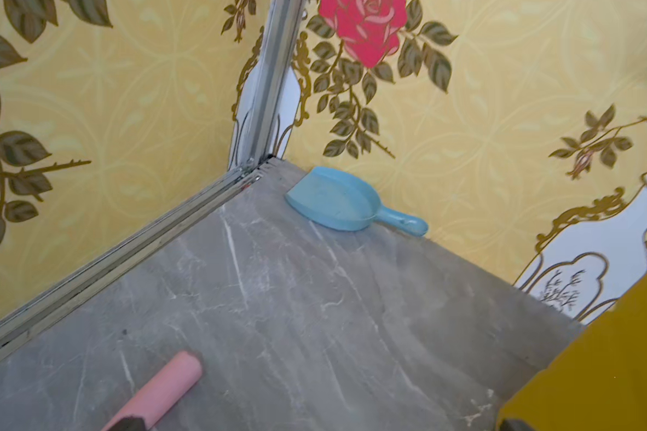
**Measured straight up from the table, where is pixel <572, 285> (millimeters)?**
27

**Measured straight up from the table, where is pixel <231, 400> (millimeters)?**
0

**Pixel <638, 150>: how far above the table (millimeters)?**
215

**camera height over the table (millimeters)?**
284

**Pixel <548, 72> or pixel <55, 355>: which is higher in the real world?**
pixel <548, 72>

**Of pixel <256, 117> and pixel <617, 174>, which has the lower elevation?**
pixel <256, 117>

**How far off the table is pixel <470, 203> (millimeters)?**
68

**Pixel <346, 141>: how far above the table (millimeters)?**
70

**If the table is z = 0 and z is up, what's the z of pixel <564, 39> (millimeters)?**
286

